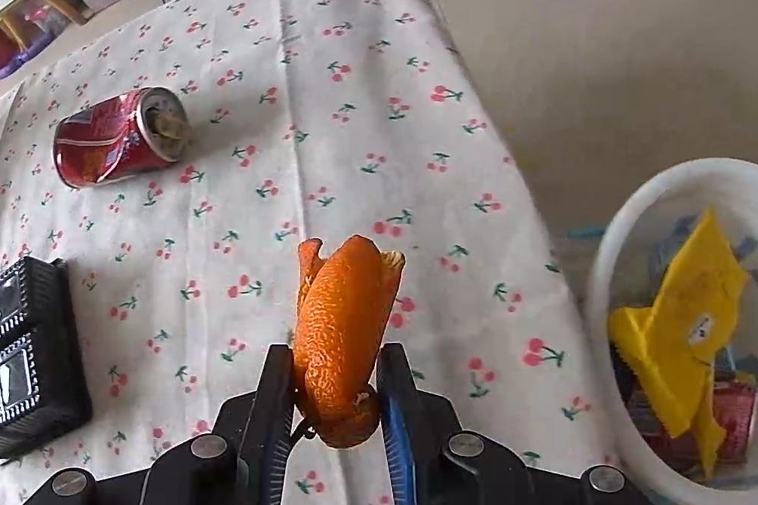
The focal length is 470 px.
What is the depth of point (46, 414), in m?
0.206
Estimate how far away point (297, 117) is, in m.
0.263
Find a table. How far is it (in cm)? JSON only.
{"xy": [335, 73], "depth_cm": 27.0}
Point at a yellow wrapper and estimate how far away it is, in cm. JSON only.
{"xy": [682, 337], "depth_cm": 19.3}
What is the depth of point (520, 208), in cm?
21.1
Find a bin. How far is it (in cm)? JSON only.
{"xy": [621, 254], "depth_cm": 20.2}
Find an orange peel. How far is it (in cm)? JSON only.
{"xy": [342, 314], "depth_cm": 11.2}
